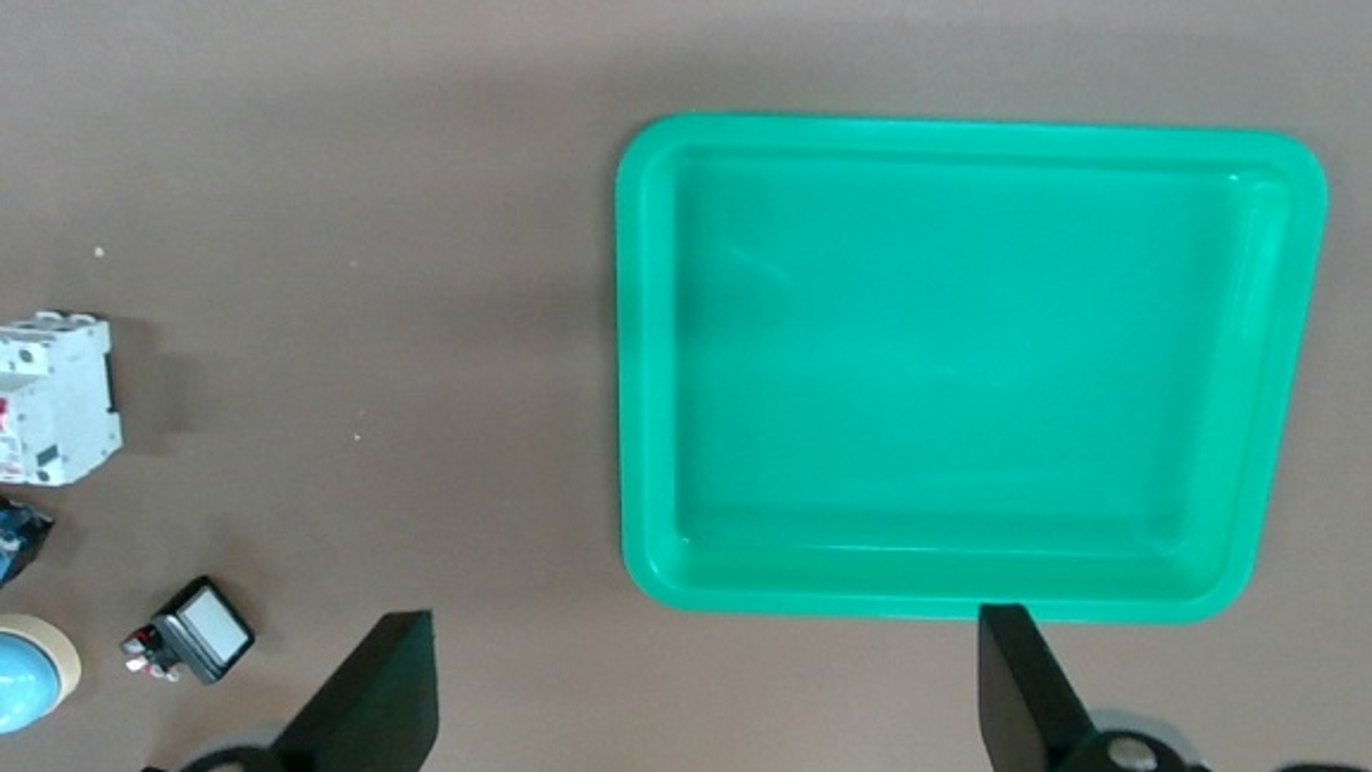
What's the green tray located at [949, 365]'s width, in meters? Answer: About 0.335 meters
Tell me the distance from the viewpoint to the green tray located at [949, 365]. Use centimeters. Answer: About 48.1 centimeters
